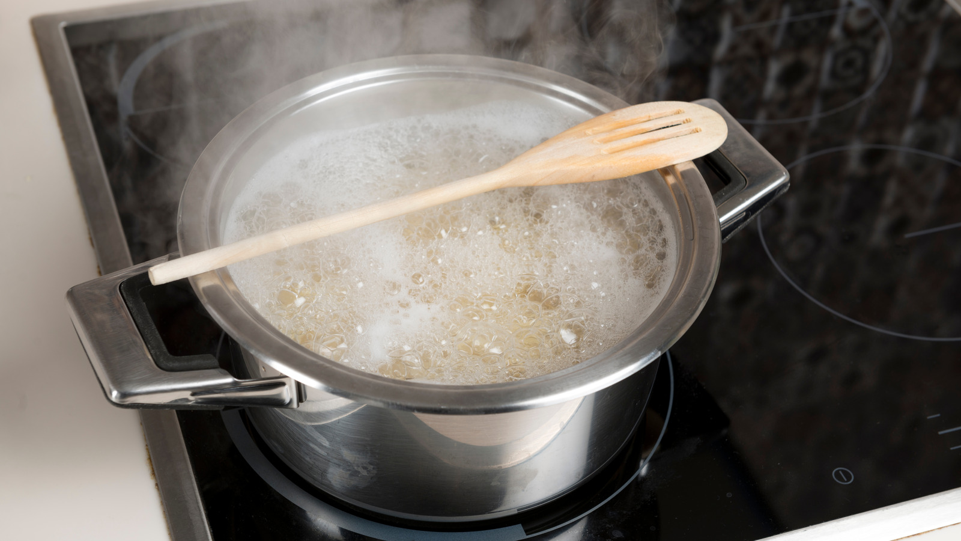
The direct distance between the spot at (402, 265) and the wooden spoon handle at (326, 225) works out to 67 millimetres.
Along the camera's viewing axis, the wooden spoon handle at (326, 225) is 467 millimetres out.
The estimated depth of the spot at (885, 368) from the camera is 544 millimetres.
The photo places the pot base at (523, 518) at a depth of 484 millimetres.
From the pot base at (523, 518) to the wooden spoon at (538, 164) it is 181 millimetres.
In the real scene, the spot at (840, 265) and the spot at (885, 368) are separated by 76 millimetres, point to point.
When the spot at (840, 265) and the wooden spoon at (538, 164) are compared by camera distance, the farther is the spot at (840, 265).
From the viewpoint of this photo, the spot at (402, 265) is 523 millimetres away.
